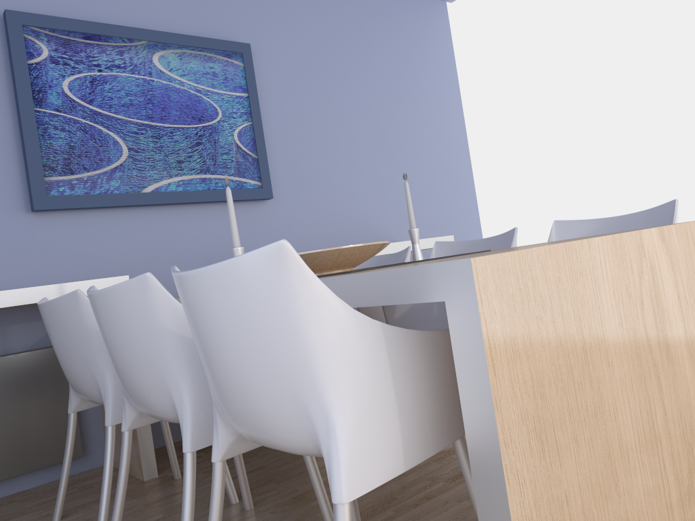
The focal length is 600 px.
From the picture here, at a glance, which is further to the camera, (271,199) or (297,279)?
(271,199)

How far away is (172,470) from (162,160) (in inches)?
59.0

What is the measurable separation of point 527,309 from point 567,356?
15cm

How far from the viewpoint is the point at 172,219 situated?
312 cm

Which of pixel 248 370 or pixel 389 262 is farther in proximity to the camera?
pixel 389 262

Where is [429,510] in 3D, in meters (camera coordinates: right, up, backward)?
(0.24, -0.73, -1.75)

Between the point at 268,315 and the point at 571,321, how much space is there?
0.57 meters

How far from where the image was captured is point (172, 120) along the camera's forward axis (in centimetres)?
311

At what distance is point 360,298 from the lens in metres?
1.19

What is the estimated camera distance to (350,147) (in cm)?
395

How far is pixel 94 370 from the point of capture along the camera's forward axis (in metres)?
1.87

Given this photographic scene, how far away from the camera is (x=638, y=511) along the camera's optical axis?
121 centimetres

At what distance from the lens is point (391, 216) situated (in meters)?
4.12

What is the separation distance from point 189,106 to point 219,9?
68 cm

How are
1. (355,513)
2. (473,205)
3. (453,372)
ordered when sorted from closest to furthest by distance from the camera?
(453,372)
(355,513)
(473,205)

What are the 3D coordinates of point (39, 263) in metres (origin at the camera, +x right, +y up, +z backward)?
(-1.39, -0.01, -2.71)

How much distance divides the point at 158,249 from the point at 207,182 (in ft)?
1.44

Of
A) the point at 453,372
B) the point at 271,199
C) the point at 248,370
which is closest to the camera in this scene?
the point at 248,370

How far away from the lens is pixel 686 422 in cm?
139

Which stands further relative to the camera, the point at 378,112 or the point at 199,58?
the point at 378,112

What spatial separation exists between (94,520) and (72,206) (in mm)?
1385

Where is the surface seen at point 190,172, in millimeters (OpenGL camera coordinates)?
(-821, 459, -3143)

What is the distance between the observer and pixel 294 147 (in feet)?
12.0
